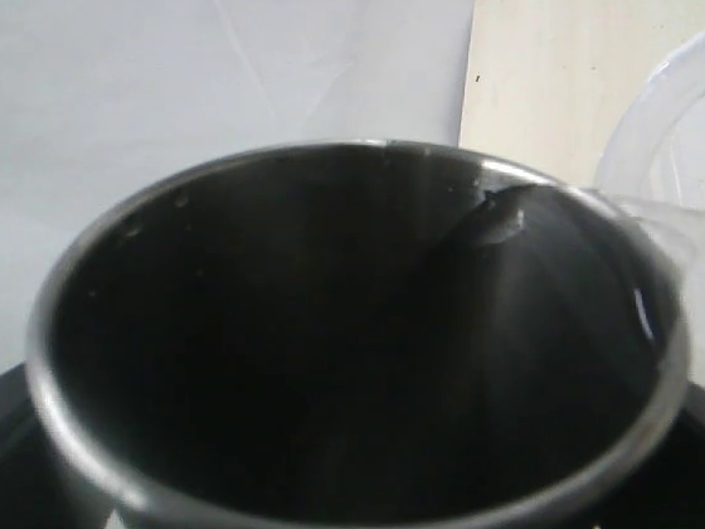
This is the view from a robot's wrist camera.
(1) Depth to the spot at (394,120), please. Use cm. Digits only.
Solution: 56.9
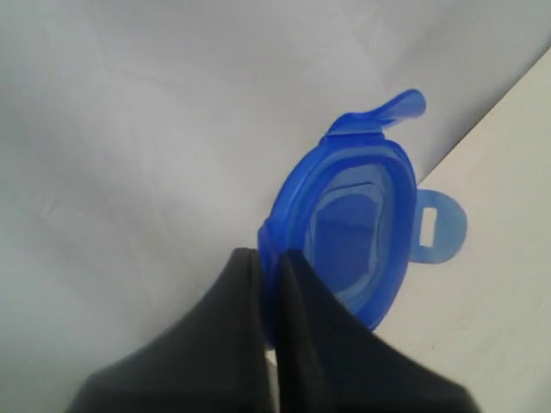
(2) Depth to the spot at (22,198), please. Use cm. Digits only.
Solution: 34.1
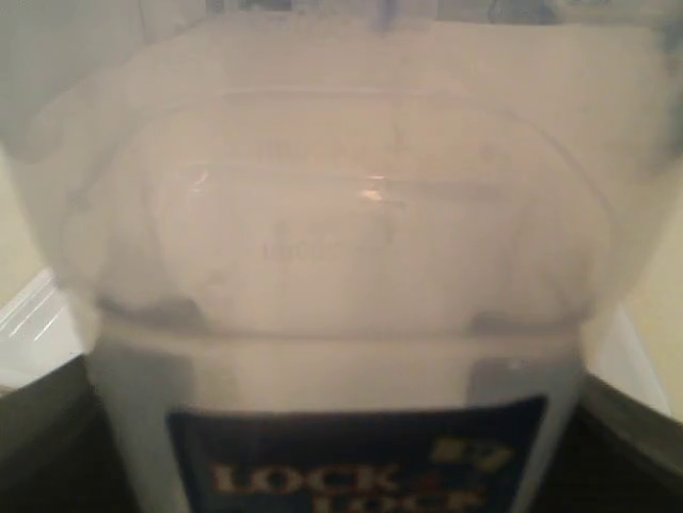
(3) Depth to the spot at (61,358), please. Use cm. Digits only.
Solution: 21.0
